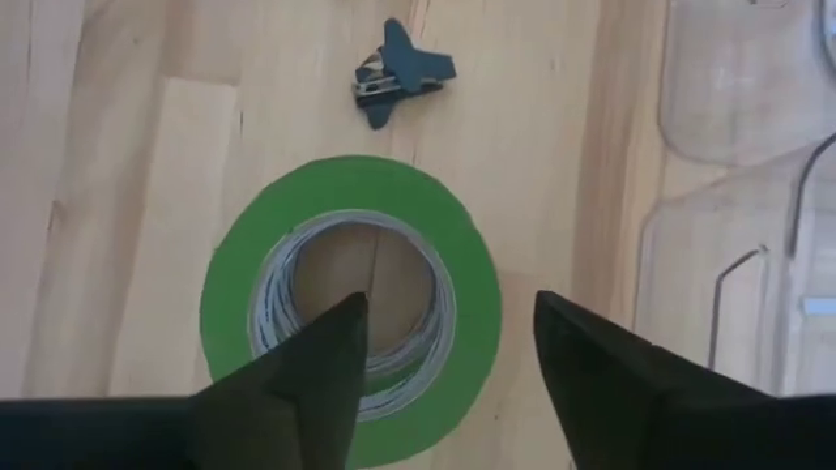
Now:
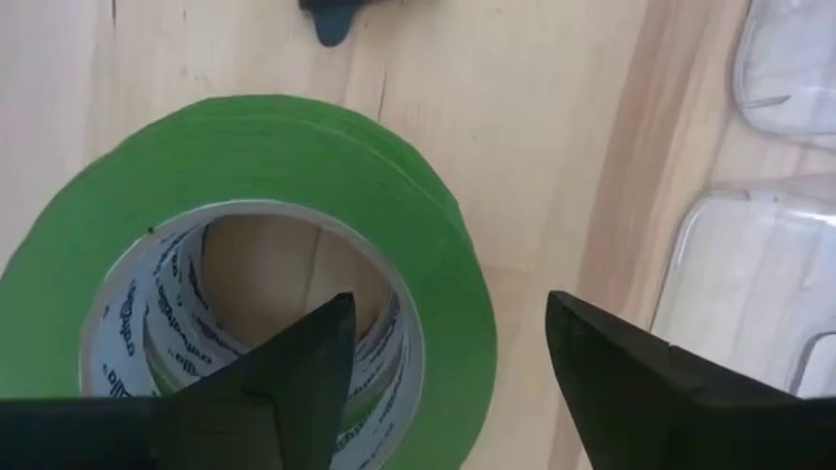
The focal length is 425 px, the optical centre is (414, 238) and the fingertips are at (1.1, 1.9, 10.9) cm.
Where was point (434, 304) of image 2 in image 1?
[459, 270]
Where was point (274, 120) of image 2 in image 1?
[359, 165]
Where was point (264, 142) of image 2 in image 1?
[353, 177]
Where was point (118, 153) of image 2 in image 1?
[267, 191]
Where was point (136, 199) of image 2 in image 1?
[282, 213]
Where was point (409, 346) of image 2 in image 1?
[445, 312]
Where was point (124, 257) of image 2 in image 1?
[275, 248]
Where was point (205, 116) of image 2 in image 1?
[315, 166]
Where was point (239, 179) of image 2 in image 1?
[339, 198]
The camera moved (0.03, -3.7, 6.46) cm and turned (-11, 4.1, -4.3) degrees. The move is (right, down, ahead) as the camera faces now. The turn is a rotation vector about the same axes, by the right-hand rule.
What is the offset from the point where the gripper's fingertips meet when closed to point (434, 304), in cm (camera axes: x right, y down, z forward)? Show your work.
Match in image 1: (459, 270)
Lens distortion: small
With the camera's turn undone = (459, 270) rotated by (11, -4.1, 4.3) degrees = (429, 190)
Disparity in y = 190 - 304 = -114 px
Pixels from centre = 190 - 238 = -48 px
Depth = (focal length * move down - pixels from centre * move ahead) / disparity = (425 * (-3.7) - (-48) * 6.46) / (-114) = (-1572.5 - (-310.08)) / (-114) = -1262.42 / (-114) = 11.1 cm
Right of the camera = (x - centre x) * depth / focal length = (434 - 414) * 11.1 / 425 = 0.5 cm
Down from the camera = (y - centre y) * depth / focal length = (304 - 238) * 11.1 / 425 = 1.7 cm
From the fingertips = (right, down, depth) - fingertips = (0.5, 1.7, 11.1) - (1.1, 1.9, 10.9) = (-0.6, -0.2, 0.2) cm
Between the fingers? yes
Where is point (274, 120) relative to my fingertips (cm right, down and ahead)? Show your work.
Match in image 1: (359, 165)
Lens distortion: small
With the camera's turn undone = (359, 165) rotated by (11, -4.1, 4.3) degrees = (333, 70)
Disparity in x = 333 - 274 = 59 px
Pixels from centre = 333 - 414 = -81 px
Depth = (focal length * move right - pixels from centre * move ahead) / disparity = (425 * 0.03 - (-81) * 6.46) / 59 = (12.75 - (-523.26)) / 59 = 536.01 / 59 = 9.1 cm
Right of the camera = (x - centre x) * depth / focal length = (274 - 414) * 9.1 / 425 = -3.0 cm
Down from the camera = (y - centre y) * depth / focal length = (120 - 238) * 9.1 / 425 = -2.5 cm
From the fingertips = (right, down, depth) - fingertips = (-3.0, -2.5, 9.1) - (1.1, 1.9, 10.9) = (-4.1, -4.4, -1.8) cm
Between the fingers? no
